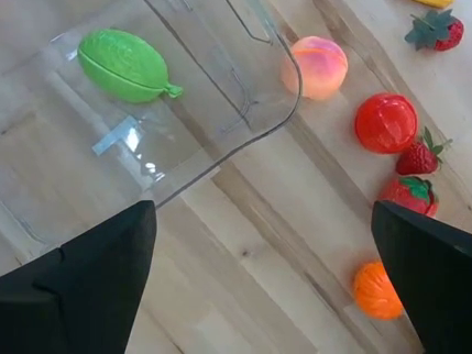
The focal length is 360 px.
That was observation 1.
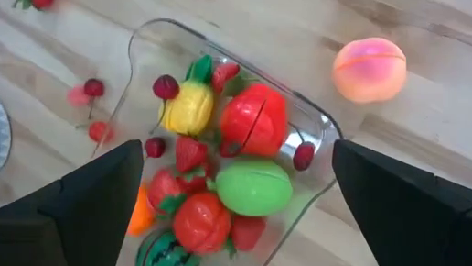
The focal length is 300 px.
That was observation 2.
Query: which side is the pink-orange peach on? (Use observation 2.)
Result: Right.
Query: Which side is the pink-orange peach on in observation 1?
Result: Right.
